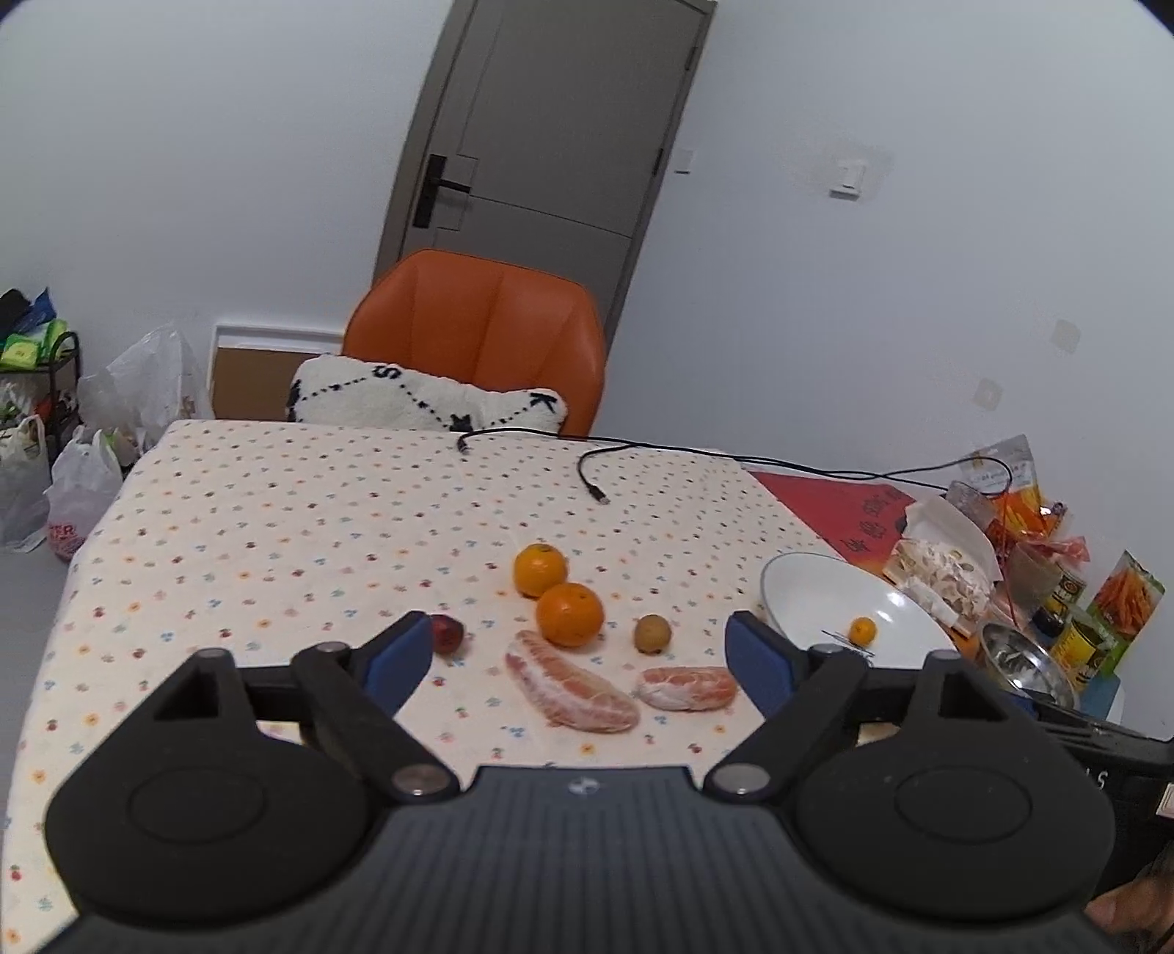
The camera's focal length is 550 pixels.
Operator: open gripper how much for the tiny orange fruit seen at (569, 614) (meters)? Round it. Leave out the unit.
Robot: 0.04
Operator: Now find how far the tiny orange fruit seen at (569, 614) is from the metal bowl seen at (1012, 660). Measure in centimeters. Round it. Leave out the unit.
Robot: 49
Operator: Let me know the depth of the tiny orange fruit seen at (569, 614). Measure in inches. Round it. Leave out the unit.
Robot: 13
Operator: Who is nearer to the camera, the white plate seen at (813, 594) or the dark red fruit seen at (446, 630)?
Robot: dark red fruit
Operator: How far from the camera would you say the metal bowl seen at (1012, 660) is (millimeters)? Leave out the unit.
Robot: 431
